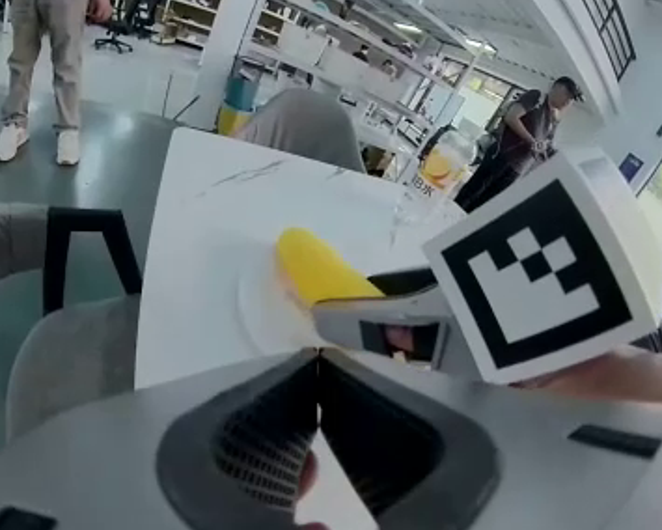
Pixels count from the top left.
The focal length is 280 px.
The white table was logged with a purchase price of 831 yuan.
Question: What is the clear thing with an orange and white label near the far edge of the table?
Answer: It's a clear plastic bottle, seemingly a drink bottle.

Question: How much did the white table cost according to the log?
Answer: 831 yuan

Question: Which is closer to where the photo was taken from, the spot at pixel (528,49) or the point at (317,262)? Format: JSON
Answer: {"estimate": "point at (317,262)"}

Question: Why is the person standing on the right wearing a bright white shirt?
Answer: The shirt on the person at the right is actually dark, not bright white.

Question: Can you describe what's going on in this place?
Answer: A gripper is reaching over a white table in a bright, open workspace with shelving in the background. A yellow object and a clear bottle are on the table, and a block with a black-and-white square marker is at the right. Chairs surround the table, and a few people are standing farther back.

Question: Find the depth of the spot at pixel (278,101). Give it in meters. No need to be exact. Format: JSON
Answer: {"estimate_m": 0.7}

